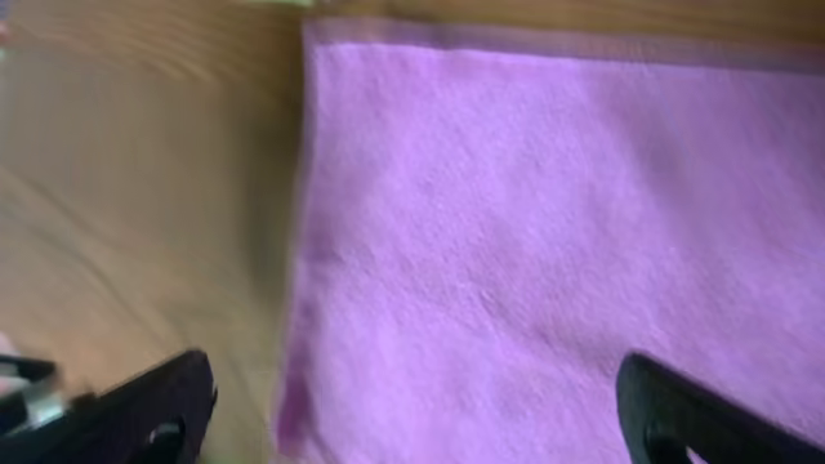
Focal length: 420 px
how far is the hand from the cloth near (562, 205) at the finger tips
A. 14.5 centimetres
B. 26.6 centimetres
A
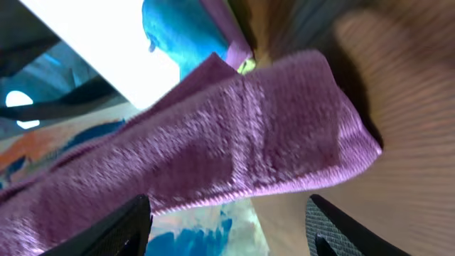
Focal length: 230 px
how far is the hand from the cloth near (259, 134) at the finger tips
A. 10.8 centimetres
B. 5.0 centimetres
B
